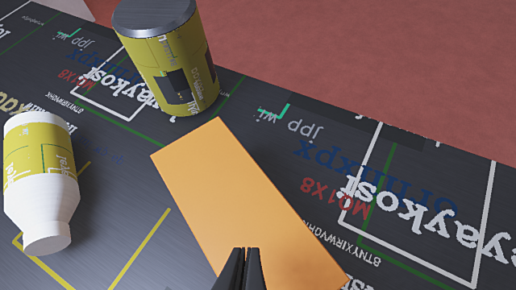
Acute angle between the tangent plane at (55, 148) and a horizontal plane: 58 deg
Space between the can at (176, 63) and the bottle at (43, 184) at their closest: 0.09 meters
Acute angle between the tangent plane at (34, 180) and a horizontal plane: 21 deg
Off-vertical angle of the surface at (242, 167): 90 deg
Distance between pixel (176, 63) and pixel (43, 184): 0.15 meters
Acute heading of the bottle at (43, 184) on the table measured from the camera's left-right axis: 62 deg
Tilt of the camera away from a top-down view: 33 deg
